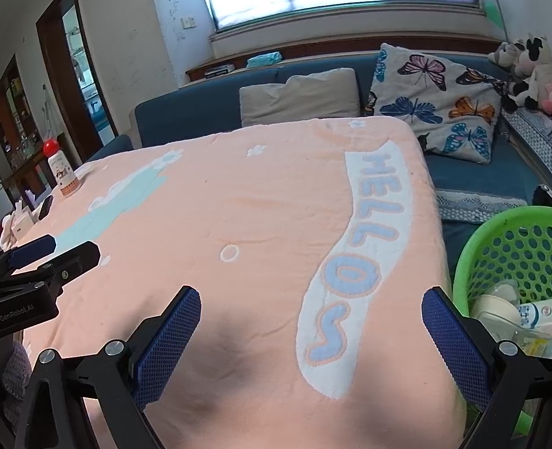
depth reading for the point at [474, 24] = 111.7 cm
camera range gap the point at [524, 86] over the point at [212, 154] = 9.4 cm
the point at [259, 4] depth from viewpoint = 162.1 cm
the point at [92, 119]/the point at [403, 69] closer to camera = The point at [403, 69]
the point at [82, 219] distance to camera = 53.1 cm
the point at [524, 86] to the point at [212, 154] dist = 122.5 cm
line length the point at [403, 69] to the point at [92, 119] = 290.1 cm
